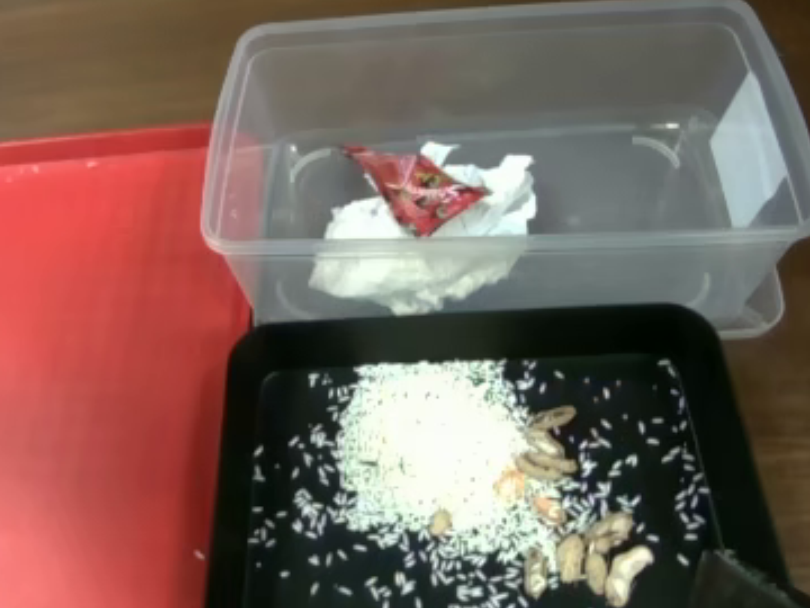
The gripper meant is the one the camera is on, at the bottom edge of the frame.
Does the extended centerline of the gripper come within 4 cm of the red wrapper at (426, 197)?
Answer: No
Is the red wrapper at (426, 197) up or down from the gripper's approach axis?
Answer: Down
